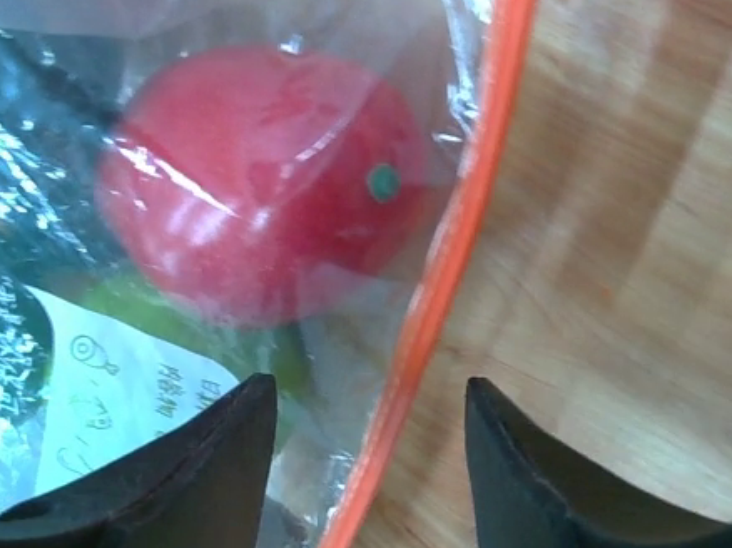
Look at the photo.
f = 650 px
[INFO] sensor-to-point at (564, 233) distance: 14.9 centimetres
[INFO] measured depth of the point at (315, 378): 15.0 centimetres
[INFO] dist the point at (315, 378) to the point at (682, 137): 9.3 centimetres
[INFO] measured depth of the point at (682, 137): 12.5 centimetres
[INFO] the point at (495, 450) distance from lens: 10.1 centimetres
